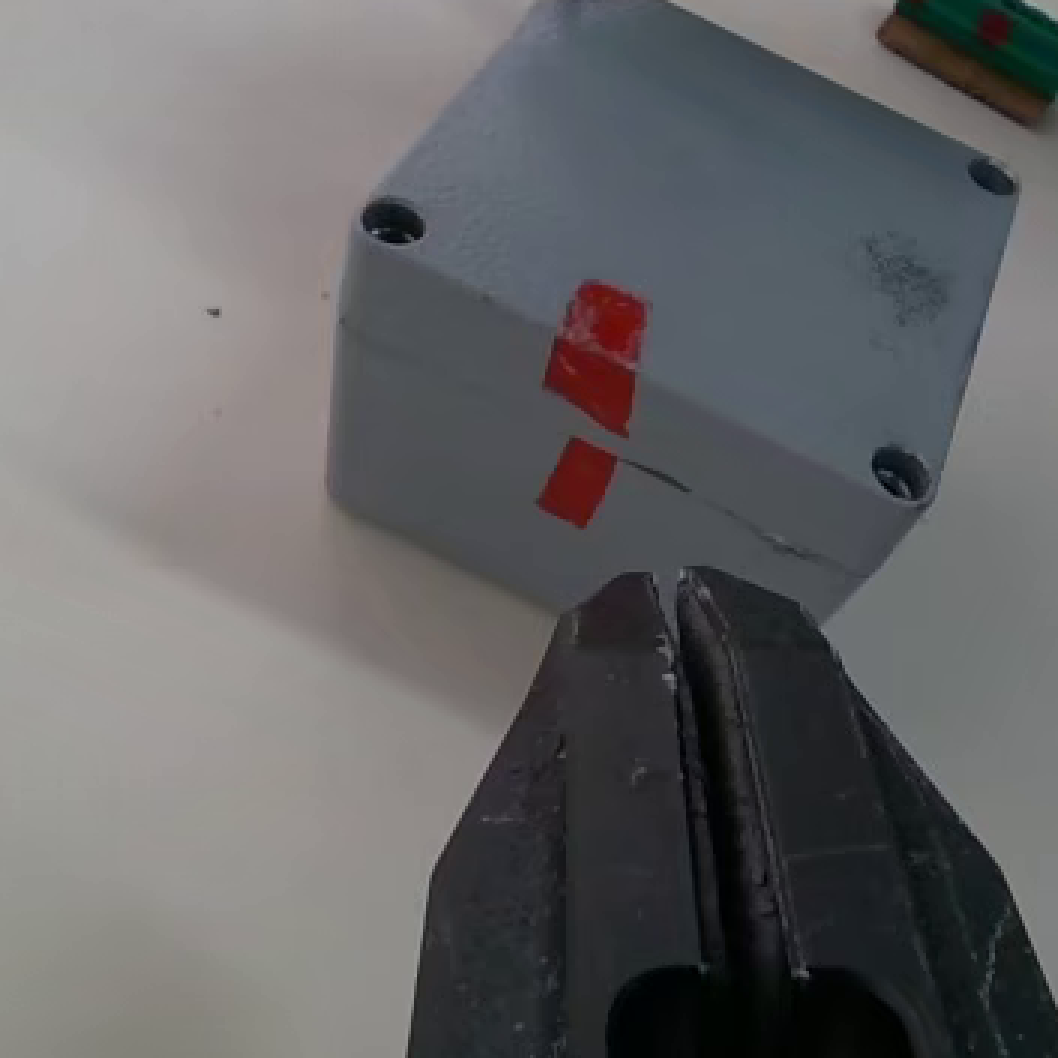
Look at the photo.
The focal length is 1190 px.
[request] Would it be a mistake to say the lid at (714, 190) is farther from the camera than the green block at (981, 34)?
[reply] yes
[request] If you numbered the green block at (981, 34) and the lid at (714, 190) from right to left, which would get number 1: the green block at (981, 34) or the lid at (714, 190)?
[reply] the green block
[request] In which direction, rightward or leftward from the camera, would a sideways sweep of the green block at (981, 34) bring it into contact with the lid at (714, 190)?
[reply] leftward
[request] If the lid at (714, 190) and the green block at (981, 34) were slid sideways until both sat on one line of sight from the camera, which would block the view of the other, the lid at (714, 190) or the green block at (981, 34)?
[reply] the lid
